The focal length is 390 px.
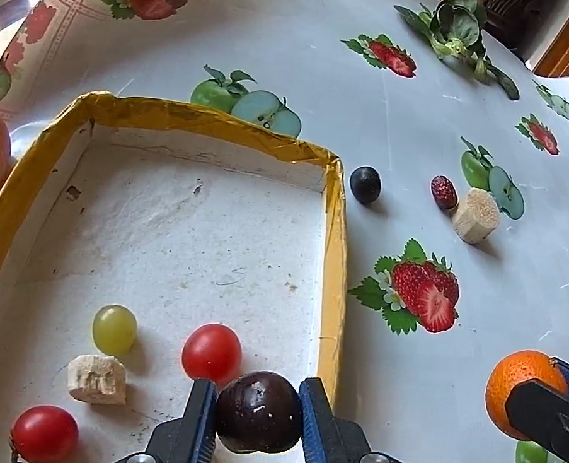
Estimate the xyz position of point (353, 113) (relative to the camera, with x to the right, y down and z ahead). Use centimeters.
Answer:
(6.2, -10.6, 33.4)

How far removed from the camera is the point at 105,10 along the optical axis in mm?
305

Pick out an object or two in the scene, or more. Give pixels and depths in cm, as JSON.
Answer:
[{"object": "dark round fruit", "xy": [365, 184], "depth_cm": 28.4}, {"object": "red date", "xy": [442, 191], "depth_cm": 30.8}, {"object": "dark plum", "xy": [259, 412], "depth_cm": 10.1}, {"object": "green grape", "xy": [114, 328], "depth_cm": 17.6}, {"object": "yellow-rimmed tray", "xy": [335, 229], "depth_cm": 23.1}]

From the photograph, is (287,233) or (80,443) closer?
(80,443)

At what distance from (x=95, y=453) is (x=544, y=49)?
283.5 centimetres

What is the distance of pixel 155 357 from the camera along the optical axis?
19.1cm

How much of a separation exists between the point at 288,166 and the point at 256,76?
0.355ft

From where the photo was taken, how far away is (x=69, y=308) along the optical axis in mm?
192

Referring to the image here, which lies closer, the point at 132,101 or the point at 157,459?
the point at 157,459

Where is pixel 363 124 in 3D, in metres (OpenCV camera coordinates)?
(0.070, -0.096, 0.332)

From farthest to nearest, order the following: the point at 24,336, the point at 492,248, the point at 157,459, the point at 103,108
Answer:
the point at 492,248
the point at 103,108
the point at 24,336
the point at 157,459

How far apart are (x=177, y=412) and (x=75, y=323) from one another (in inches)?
2.99

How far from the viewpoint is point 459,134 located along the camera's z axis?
0.37m

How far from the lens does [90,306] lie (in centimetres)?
19.6

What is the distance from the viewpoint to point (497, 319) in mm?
268

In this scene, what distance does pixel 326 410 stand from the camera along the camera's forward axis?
3.79 inches

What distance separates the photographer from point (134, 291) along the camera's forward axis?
209mm

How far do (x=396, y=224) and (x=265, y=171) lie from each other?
0.11 meters
